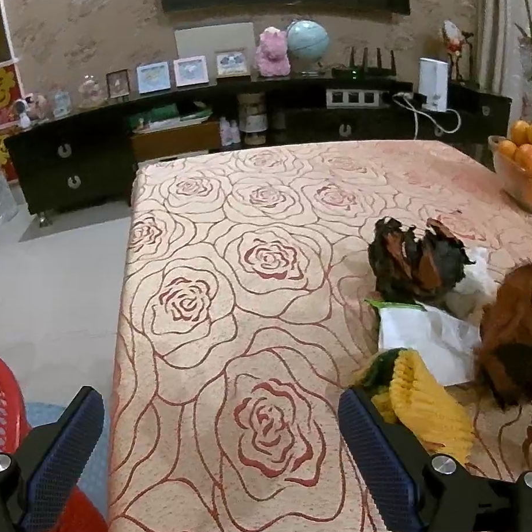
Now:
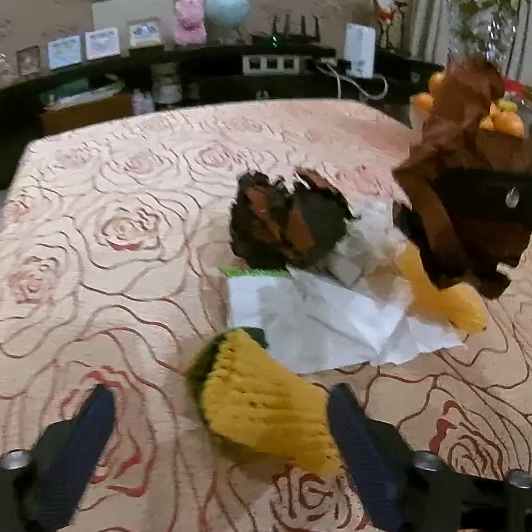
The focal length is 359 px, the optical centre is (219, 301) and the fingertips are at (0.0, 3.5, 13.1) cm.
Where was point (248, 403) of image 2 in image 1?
[424, 405]
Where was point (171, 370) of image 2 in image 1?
[331, 383]
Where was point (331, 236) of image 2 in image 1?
[453, 278]
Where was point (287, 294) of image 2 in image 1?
[422, 323]
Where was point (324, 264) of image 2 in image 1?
[442, 299]
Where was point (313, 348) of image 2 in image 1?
[441, 367]
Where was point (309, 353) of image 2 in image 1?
[439, 371]
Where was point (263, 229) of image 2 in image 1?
[396, 268]
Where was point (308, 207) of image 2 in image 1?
[437, 253]
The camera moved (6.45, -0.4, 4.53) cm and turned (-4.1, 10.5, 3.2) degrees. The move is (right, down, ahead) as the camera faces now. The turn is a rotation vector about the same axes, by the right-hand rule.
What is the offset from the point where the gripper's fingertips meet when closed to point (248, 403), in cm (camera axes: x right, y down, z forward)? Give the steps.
Match in image 1: (424, 405)
Lens distortion: too large to triangulate
Depth ~ 13.1 cm
Right of the camera = (x - centre x) * depth / focal length = (248 - 219) * 13.1 / 359 = 1.1 cm
Down from the camera = (y - centre y) * depth / focal length = (403 - 301) * 13.1 / 359 = 3.7 cm
Offset = (right, down, depth) - fingertips = (1.1, 3.7, 13.1) - (0.0, 3.5, 13.1) = (1.1, 0.2, 0.0) cm
Between the fingers? yes
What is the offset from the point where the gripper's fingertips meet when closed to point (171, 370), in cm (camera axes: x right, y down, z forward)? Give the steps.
Match in image 1: (331, 383)
Lens distortion: too large to triangulate
Depth ~ 20.8 cm
Right of the camera = (x - centre x) * depth / focal length = (171 - 219) * 20.8 / 359 = -2.8 cm
Down from the camera = (y - centre y) * depth / focal length = (370 - 301) * 20.8 / 359 = 4.0 cm
Offset = (right, down, depth) - fingertips = (-2.8, 4.0, 20.8) - (0.0, 3.5, 13.1) = (-2.8, 0.5, 7.7) cm
Between the fingers? no
